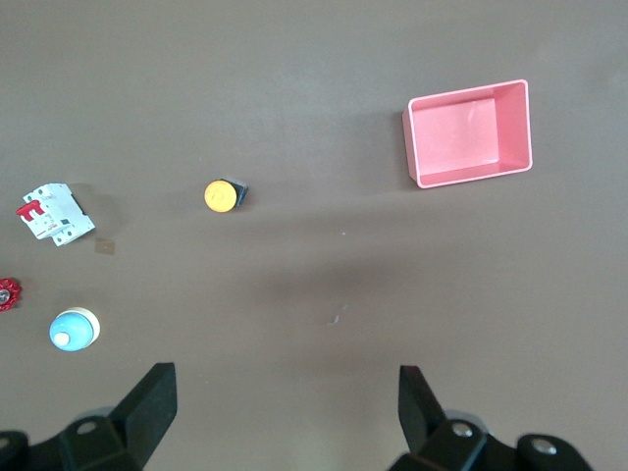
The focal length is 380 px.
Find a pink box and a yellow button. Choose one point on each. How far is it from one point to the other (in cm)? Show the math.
Pink box: pixel (467, 134), depth: about 52.7 cm
Yellow button: pixel (221, 196), depth: about 46.5 cm
Difference across the image: about 34.0 cm
Depth difference = 52.7 - 46.5 = 6.2 cm
Straight-line distance = sqrt(difference across the image^2 + depth difference^2) = sqrt(34.0^2 + 6.2^2) = 34.6 cm
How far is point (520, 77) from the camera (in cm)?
51.3
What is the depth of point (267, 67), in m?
0.509
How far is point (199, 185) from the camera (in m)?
0.542
